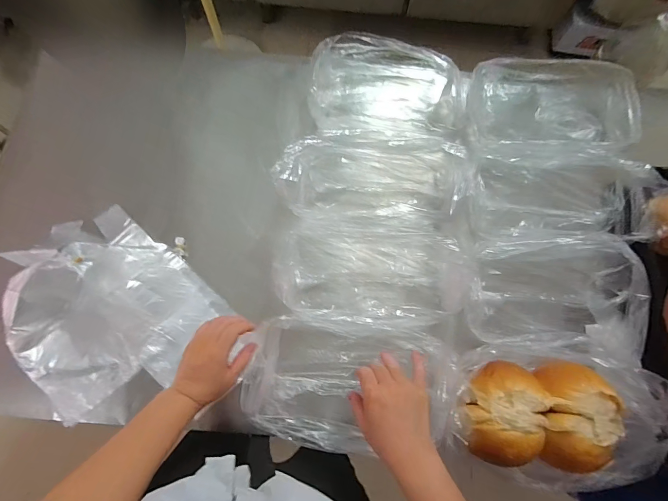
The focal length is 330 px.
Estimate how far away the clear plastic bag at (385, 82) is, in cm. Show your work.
Edges: (309, 89), (461, 89)
Physical size ≈ 32.3 cm
Size in pixels = 461 − 309 = 152 px
Distance = focal length × physical size ÷ size in pixels = 330 × 32.3 ÷ 152 = 70.1 cm
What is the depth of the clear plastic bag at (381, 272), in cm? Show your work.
Edges: (273, 266), (465, 271)
Physical size ≈ 36.1 cm
Size in pixels = √((465 − 273)² + (271 − 266)²) = 192 px
Distance = focal length × physical size ÷ size in pixels = 330 × 36.1 ÷ 192 = 62.0 cm
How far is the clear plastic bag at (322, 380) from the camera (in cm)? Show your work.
Edges: (241, 376), (450, 410)
Physical size ≈ 35.9 cm
Size in pixels = √((450 − 241)² + (410 − 376)²) = 212 px
Distance = focal length × physical size ÷ size in pixels = 330 × 35.9 ÷ 212 = 55.9 cm
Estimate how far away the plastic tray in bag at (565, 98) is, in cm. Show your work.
Edges: (467, 98), (640, 108)
Physical size ≈ 37.2 cm
Size in pixels = √((640 − 467)² + (108 − 98)²) = 173 px
Distance = focal length × physical size ÷ size in pixels = 330 × 37.2 ÷ 173 = 71.0 cm
